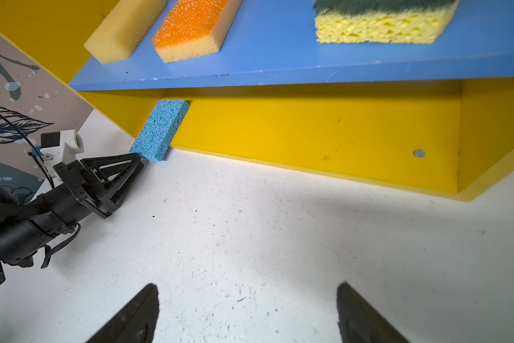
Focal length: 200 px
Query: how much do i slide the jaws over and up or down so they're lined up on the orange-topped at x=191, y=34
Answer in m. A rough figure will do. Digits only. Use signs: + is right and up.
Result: -0.05, +0.11
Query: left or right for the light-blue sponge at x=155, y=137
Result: left
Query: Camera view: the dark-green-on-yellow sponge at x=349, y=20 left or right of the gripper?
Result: right
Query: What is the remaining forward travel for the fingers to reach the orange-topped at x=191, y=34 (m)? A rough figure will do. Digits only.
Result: 0.15
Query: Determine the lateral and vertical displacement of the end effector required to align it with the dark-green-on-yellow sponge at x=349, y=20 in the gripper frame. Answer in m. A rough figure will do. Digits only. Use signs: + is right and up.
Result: +0.06, +0.11
